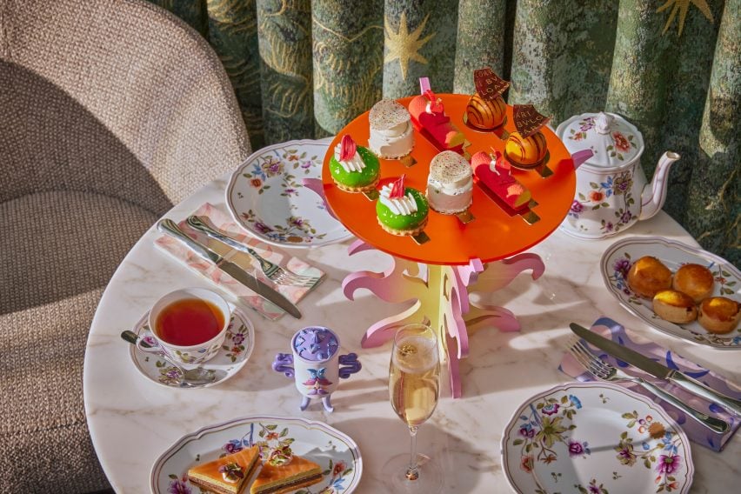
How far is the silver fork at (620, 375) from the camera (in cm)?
155.3
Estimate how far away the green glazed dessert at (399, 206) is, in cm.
142.4
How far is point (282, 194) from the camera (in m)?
1.91
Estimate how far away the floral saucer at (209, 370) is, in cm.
160.4
